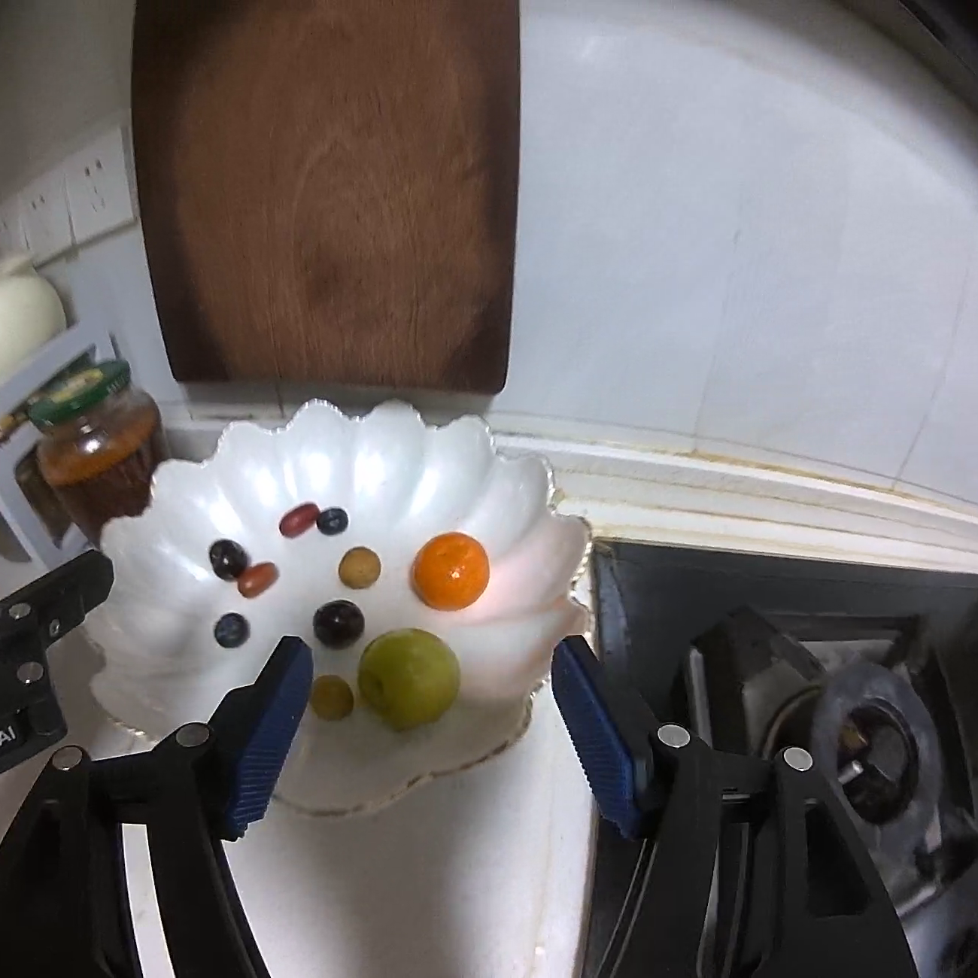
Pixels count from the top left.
(1) Tell me which is smaller in real life, the dark plum or the green fruit near (408, 679).
a: the dark plum
b: the green fruit
Solution: a: the dark plum
(2) Which direction, right or left, would a robot push the scalloped dish near (185, 490) to get it to the dark plum?
a: left
b: right
Solution: b: right
(3) The scalloped dish near (185, 490) is the target. Which way does the tan berry near (359, 566) have to move in the image to reach it, right or left?
a: right
b: left
Solution: b: left
(4) relative to the scalloped dish near (185, 490), is the small yellowish berry near (333, 697) left or right in the picture?
a: left
b: right
Solution: b: right
